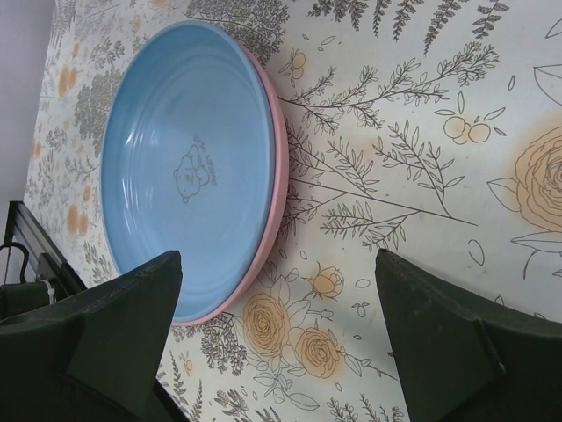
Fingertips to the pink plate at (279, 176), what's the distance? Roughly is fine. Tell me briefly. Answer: 5 centimeters.
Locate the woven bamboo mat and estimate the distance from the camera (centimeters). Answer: There isn't a woven bamboo mat in this view.
